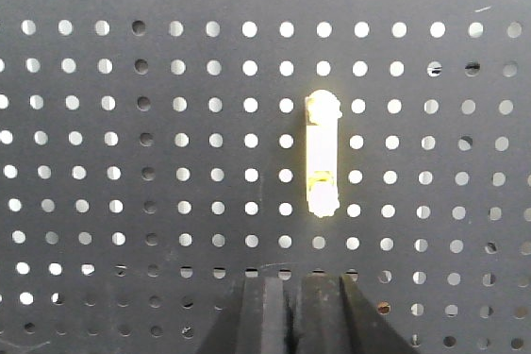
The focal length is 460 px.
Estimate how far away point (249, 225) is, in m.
0.216
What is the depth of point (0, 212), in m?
0.216
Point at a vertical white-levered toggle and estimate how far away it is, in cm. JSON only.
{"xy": [322, 153], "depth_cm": 20.5}
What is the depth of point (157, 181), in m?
0.214
